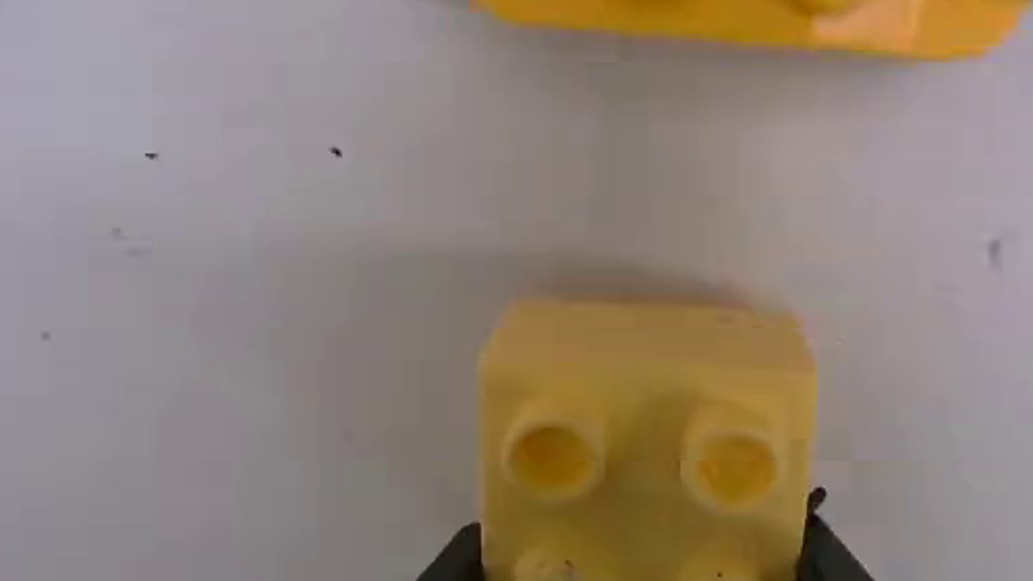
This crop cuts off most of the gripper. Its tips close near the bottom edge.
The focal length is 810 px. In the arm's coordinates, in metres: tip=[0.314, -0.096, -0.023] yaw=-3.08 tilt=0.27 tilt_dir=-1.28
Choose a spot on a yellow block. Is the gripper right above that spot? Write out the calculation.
Yellow block: at (644, 492)
Going straight down, the gripper lands at: (640, 563)
Gap right in the image ≈ 0.002 m
Gap up in the image ≈ 0.016 m
Image right, in the arm's axes = (cos(yaw), sin(yaw)) = (cos(-3.08), sin(-3.08)) = (-0.998, -0.062)
Image up, in the arm's axes = (-sin(yaw), cos(yaw)) = (0.062, -0.998)
Move = gap right × image right + gap up × image up = 0.002 × (-0.998, -0.062) + 0.016 × (0.062, -0.998) = (-0.001, -0.016) m
New position = tip + move = (0.314, -0.096) + (-0.001, -0.016) = (0.313, -0.112) m
Distance to move = √((-0.001)² + (-0.016)²) = 0.016 m
Lined up (within 0.02 m)? 0.016 < 0.02, so yes
